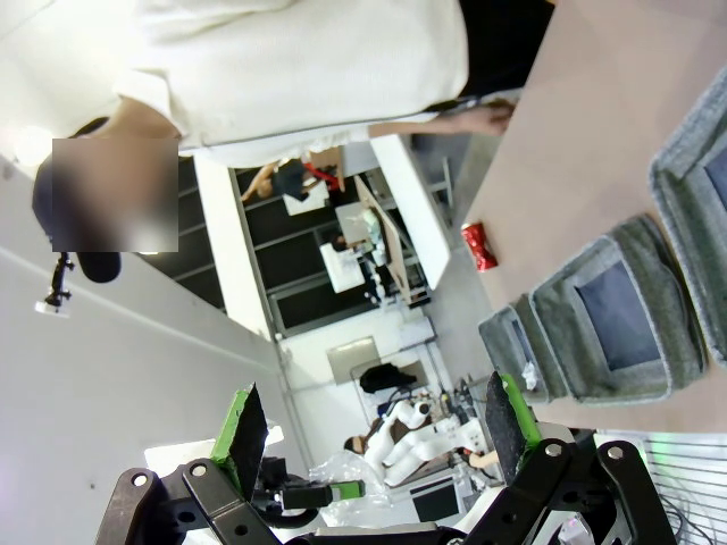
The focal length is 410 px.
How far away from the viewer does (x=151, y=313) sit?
2.727 m

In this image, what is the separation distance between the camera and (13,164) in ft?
4.987

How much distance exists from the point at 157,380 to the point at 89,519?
120.3 centimetres

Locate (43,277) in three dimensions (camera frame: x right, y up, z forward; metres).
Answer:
(-1.583, 0.018, 1.668)

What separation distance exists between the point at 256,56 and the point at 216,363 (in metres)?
3.435

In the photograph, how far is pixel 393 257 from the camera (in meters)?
3.243

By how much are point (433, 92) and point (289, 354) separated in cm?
514.6

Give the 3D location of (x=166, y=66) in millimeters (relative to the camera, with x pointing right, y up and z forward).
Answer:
(-270, 301, 486)

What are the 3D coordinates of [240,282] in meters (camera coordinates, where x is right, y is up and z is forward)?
(-1.518, -0.012, 5.192)

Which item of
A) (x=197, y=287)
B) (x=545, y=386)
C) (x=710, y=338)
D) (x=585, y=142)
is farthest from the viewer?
(x=197, y=287)

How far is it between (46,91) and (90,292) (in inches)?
91.92

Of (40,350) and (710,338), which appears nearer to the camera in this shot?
(710,338)

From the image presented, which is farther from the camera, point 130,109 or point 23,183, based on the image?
point 23,183

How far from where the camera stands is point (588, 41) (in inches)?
16.19

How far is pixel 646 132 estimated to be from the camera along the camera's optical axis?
385mm

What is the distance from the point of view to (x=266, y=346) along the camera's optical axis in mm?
5223

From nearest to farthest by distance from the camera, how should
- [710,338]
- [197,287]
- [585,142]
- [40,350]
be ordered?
[710,338], [585,142], [40,350], [197,287]

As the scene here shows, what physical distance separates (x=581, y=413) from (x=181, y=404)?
265.3 centimetres

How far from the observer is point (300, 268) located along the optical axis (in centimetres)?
557.3

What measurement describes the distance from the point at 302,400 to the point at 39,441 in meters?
4.274

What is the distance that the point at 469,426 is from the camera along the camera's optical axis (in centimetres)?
231.9

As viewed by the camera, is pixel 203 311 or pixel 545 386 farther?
pixel 203 311

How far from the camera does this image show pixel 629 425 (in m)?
0.588
